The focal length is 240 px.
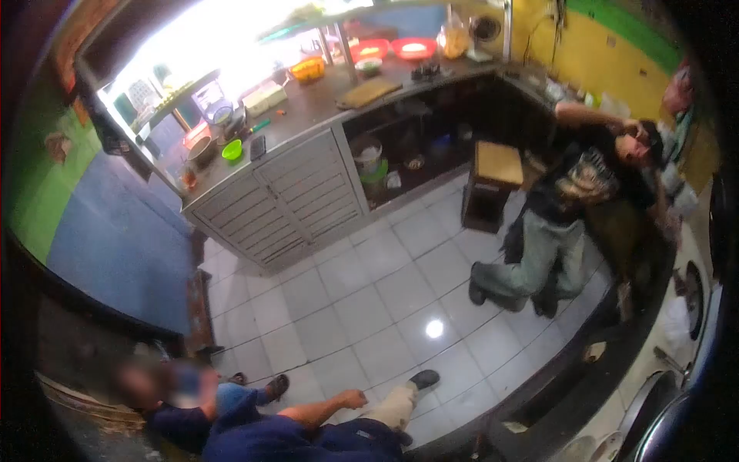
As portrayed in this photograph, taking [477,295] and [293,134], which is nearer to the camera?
[293,134]

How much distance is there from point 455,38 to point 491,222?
4.196 feet

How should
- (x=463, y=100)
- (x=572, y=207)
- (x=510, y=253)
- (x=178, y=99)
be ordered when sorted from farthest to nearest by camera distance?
(x=463, y=100) > (x=510, y=253) > (x=178, y=99) > (x=572, y=207)

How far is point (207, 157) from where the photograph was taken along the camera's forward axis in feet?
3.441

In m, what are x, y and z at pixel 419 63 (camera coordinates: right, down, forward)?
(0.297, -0.917, 1.095)

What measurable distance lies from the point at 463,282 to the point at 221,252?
82.05 inches

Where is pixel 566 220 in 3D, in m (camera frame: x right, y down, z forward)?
(0.920, -0.021, 0.811)

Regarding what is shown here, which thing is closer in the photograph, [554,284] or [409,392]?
[409,392]

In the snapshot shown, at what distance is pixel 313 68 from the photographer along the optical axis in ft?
4.101

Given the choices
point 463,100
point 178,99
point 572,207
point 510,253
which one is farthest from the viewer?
point 463,100

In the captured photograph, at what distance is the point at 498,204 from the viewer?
4.576ft

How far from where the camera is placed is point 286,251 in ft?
5.142

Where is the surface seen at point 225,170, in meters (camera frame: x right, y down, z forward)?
(-0.697, -0.268, 0.993)

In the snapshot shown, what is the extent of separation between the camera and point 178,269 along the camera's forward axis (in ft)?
4.841

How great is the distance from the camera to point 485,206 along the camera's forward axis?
139.1 cm

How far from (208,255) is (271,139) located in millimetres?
1636

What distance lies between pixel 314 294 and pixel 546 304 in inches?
60.25

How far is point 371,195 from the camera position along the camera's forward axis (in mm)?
1579

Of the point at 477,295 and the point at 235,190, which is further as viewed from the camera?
the point at 477,295

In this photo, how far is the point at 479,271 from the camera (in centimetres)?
130.1

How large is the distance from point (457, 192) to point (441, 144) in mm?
408

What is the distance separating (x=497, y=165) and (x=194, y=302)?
7.690 feet

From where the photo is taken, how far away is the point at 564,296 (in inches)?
39.31
